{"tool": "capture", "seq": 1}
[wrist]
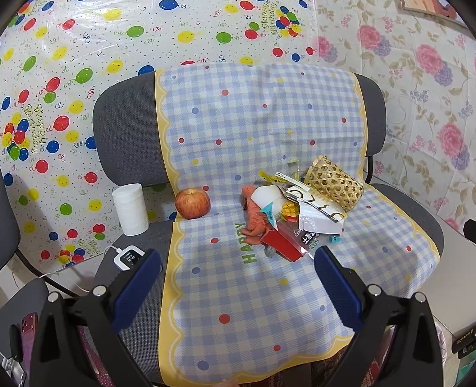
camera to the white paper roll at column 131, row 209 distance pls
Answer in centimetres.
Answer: 37.0 cm
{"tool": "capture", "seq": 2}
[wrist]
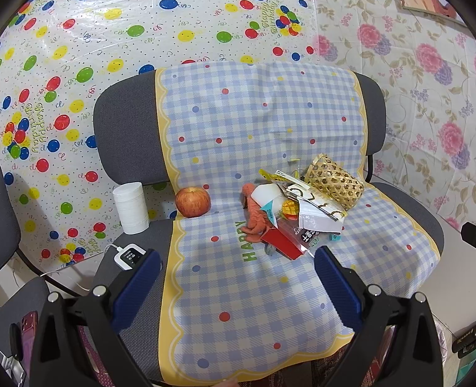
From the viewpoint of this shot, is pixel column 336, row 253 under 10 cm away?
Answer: no
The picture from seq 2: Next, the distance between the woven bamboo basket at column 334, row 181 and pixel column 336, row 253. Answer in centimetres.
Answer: 17.3 cm
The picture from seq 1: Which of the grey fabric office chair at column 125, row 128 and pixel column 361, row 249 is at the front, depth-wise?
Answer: pixel column 361, row 249
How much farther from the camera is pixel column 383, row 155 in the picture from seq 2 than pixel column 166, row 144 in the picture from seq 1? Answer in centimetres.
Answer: 18.5 cm
